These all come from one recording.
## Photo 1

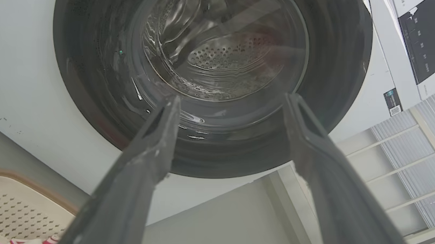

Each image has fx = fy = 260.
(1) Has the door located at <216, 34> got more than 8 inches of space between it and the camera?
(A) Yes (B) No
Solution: (A) Yes
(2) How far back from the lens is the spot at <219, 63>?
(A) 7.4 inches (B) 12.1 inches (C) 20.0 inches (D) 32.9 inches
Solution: (C) 20.0 inches
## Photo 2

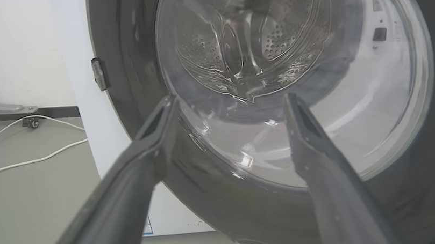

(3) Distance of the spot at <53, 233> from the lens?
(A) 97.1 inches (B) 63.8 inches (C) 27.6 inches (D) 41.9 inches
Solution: (C) 27.6 inches
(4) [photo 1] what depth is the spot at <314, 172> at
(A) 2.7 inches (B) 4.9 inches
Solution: (A) 2.7 inches
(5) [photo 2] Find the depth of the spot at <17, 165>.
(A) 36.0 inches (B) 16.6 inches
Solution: (A) 36.0 inches
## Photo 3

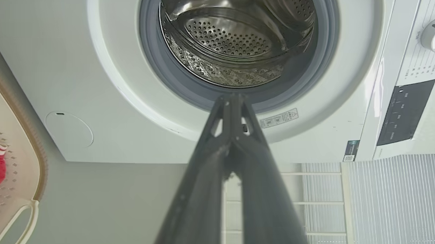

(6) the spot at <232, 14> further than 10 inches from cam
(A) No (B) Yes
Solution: (B) Yes
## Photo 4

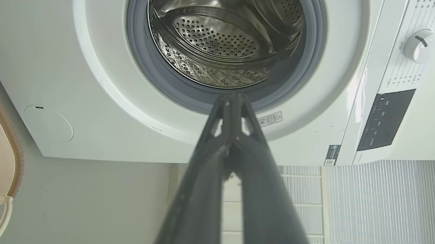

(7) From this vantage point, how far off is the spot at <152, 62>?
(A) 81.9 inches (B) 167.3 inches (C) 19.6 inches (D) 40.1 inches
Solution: (C) 19.6 inches
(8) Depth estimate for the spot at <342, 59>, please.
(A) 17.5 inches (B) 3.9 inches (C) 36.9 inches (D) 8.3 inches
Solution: (A) 17.5 inches
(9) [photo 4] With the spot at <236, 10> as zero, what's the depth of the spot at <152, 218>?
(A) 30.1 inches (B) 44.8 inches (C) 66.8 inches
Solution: (A) 30.1 inches
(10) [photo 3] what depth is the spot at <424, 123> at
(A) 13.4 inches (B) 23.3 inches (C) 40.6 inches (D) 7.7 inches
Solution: (B) 23.3 inches
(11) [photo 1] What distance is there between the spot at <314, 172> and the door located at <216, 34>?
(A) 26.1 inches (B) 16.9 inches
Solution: (B) 16.9 inches
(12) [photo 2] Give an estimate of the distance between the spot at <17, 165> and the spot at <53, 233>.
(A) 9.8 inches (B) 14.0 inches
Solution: (B) 14.0 inches
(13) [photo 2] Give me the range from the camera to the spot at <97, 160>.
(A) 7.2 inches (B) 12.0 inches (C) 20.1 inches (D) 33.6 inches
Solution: (C) 20.1 inches
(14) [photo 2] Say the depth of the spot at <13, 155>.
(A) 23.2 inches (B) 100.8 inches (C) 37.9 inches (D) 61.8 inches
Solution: (C) 37.9 inches
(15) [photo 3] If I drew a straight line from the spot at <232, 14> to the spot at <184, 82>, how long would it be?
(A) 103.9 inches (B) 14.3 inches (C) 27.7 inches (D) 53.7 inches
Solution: (B) 14.3 inches
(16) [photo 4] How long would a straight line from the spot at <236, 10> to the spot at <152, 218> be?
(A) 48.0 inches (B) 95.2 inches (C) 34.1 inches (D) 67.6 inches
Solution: (A) 48.0 inches
